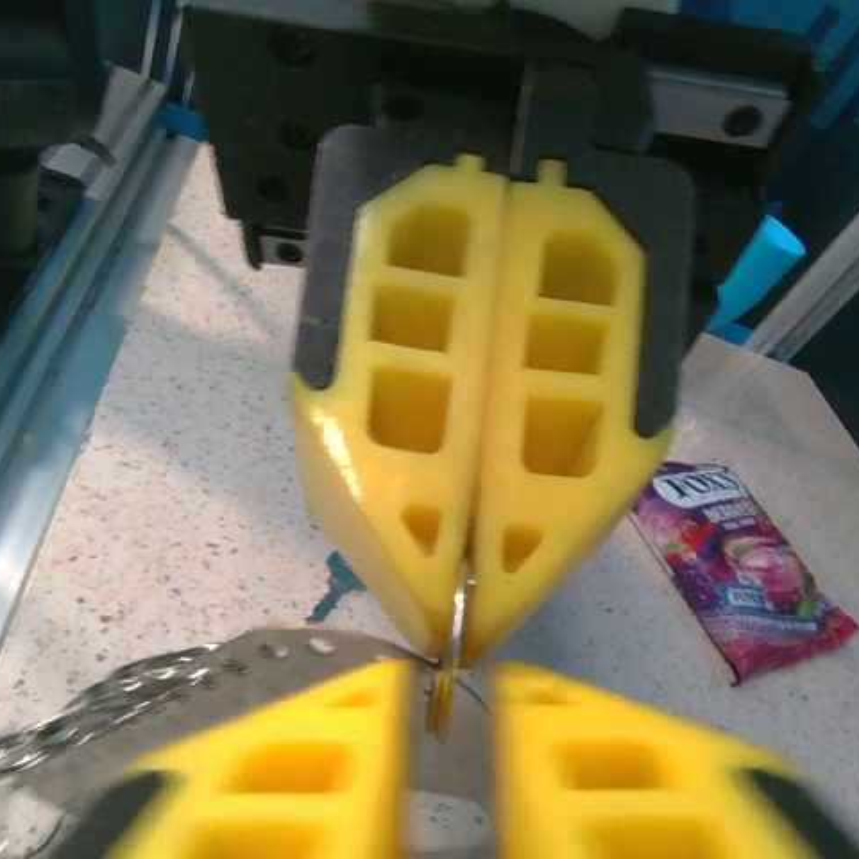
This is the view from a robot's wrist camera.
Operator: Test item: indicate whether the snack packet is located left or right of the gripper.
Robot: right
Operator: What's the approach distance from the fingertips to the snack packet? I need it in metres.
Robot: 0.288
